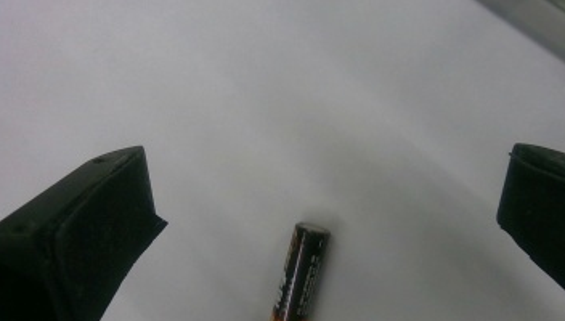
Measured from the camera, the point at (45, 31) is 17 cm away.
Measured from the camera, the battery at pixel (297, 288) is 13 cm away.
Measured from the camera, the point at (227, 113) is 15 cm away.
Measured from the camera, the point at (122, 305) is 16 cm away.
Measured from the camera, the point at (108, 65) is 16 cm away.
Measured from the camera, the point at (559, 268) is 7 cm away.
